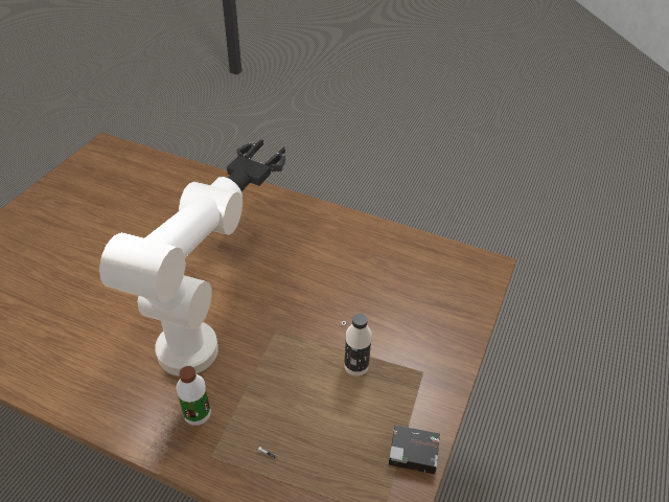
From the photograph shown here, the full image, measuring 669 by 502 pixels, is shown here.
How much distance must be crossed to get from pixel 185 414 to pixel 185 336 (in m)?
0.157

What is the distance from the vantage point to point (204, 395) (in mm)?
1207

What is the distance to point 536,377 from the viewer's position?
2.198 m

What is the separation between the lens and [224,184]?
4.678 ft

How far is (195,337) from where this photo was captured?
1305 mm

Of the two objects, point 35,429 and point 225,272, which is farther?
point 35,429

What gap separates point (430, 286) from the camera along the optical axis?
5.040 feet

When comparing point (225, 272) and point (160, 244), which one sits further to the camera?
point (225, 272)

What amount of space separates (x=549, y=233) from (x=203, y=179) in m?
1.621

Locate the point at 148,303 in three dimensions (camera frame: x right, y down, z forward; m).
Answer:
(-0.361, 0.103, 1.214)

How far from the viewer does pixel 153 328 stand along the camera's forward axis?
142.2cm

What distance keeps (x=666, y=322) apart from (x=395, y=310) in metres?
1.457

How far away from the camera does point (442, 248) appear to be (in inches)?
64.33

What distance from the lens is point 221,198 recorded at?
1.378 metres

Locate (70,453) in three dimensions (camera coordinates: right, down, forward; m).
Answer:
(-0.827, 0.634, 1.955)

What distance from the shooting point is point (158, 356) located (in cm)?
132.8

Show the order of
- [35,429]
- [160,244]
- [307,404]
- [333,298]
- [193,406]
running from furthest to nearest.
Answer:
[35,429]
[333,298]
[307,404]
[193,406]
[160,244]

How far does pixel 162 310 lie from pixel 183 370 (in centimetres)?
12.5

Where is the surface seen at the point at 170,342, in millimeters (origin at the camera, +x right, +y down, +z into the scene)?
(-341, 191, 1301)

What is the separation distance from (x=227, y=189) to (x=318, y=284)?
32.3 cm

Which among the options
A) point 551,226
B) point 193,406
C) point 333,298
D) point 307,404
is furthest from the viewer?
point 551,226

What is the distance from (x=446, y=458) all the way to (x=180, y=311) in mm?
589
